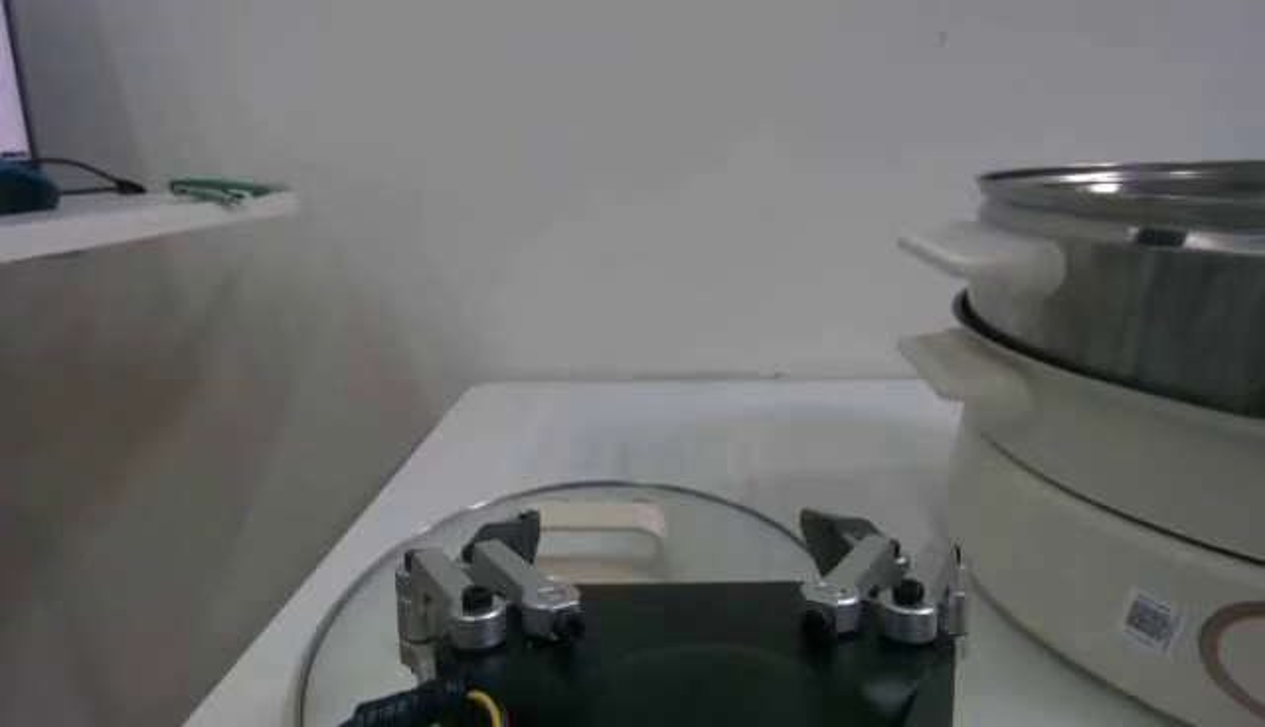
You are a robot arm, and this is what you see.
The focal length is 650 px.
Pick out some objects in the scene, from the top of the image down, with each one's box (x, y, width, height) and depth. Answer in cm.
1. black cable: [26, 158, 120, 38]; 62.5 cm
2. glass pot lid: [976, 160, 289, 75]; 38.9 cm
3. white electric steamer pot: [899, 162, 366, 565]; 25.6 cm
4. glass pot lid: [295, 482, 521, 245]; 32.3 cm

